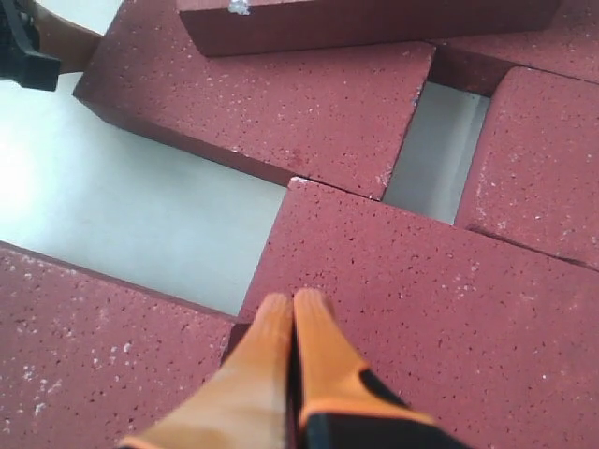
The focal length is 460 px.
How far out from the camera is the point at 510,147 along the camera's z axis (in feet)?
0.962

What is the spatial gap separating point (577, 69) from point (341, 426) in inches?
12.53

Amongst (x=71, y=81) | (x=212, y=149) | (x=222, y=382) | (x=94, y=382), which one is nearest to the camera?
(x=222, y=382)

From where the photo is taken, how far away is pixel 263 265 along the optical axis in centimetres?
29.2

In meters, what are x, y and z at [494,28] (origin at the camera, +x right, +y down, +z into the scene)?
(0.130, -0.118, 0.309)

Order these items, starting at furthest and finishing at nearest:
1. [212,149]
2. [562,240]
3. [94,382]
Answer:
1. [212,149]
2. [562,240]
3. [94,382]

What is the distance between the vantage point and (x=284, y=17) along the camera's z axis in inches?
11.58

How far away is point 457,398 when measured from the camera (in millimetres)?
258

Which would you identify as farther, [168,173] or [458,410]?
[168,173]

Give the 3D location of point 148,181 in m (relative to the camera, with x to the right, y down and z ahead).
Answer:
(-0.120, -0.019, 0.370)

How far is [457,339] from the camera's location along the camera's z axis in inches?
10.48

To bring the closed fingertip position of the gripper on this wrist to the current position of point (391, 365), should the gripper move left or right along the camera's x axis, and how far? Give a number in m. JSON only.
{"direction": "right", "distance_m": 0.054}

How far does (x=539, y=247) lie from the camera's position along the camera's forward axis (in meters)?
0.275

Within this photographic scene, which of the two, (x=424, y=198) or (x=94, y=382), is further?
(x=424, y=198)

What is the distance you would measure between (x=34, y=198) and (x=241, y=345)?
35.3 cm

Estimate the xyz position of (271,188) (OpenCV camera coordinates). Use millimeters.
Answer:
(-21, -13, 357)

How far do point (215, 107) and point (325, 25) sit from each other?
0.094m

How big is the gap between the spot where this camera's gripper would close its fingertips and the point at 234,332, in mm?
125

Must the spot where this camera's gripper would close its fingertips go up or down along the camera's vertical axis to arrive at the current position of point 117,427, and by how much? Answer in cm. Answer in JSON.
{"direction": "down", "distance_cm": 7.6}

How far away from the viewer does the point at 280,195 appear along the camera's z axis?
1.164ft

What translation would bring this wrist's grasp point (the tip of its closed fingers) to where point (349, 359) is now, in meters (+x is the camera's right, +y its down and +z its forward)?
(0.010, -0.004, -0.035)

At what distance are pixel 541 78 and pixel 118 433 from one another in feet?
1.056

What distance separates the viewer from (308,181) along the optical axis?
304mm

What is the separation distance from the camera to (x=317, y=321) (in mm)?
98

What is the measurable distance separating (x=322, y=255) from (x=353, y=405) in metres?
0.218

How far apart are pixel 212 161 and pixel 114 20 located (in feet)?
0.431
